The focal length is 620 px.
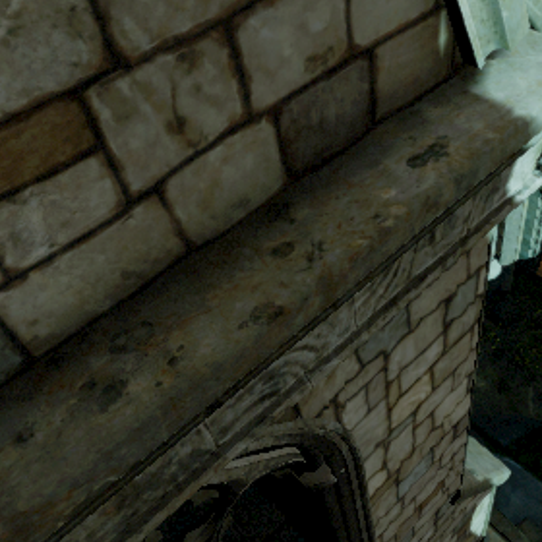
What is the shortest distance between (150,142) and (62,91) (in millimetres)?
286

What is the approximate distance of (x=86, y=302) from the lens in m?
1.84

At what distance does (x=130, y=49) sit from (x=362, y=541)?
4837mm

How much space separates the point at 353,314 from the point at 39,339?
1156mm

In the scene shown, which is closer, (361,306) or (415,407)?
(361,306)

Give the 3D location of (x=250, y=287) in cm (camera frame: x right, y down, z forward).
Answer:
(-5, 4, 189)

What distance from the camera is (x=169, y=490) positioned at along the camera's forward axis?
228 cm

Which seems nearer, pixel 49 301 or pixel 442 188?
pixel 49 301

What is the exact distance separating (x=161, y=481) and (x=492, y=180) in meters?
1.78

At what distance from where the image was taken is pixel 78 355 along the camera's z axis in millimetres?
1855

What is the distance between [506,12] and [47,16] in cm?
165

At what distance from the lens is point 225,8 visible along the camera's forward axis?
157 cm

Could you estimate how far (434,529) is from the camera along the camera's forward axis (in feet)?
22.4

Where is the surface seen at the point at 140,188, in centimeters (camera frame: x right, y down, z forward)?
(-35, -24, 174)

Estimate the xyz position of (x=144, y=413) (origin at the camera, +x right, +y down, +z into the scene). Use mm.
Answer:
(-319, 360, 1712)

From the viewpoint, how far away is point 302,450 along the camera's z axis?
3901mm

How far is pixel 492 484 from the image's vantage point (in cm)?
756

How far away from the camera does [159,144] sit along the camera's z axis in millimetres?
1698

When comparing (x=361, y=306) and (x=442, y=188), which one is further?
(x=361, y=306)

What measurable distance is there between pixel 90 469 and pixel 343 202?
1068mm

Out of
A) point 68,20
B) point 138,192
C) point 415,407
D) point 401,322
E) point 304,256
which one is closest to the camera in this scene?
point 68,20

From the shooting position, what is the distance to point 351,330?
2519 mm

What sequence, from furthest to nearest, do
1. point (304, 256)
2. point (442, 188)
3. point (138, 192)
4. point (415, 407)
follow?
point (415, 407), point (442, 188), point (304, 256), point (138, 192)
